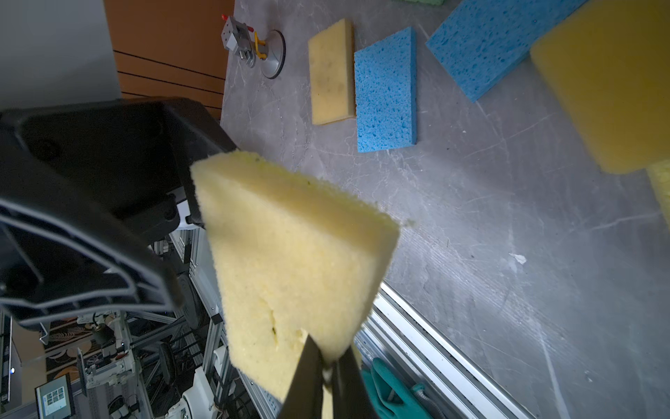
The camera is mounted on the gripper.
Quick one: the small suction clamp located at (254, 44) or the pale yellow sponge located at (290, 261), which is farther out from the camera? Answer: Farther: the small suction clamp
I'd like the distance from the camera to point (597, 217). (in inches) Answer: Around 7.5 in.
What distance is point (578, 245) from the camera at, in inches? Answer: 7.8 in or so.
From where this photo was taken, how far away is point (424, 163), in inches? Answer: Approximately 10.9 in.
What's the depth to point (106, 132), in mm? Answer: I'd say 106 mm.
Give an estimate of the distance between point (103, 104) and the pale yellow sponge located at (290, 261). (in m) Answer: About 0.114 m apart.
